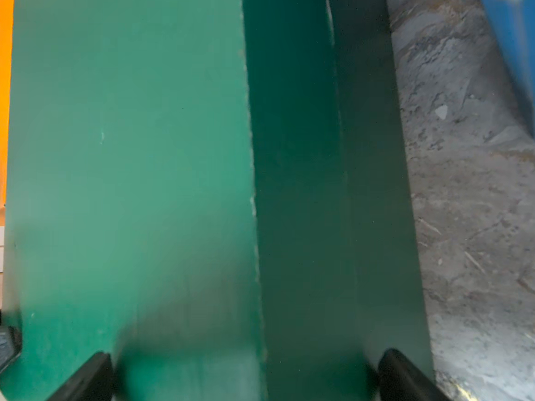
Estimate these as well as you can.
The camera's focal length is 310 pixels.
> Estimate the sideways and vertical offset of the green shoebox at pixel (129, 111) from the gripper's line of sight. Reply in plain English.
3.6 cm left and 6.7 cm up to line up with the green shoebox at pixel (129, 111).
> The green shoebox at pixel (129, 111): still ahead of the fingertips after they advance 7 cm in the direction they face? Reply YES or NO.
NO
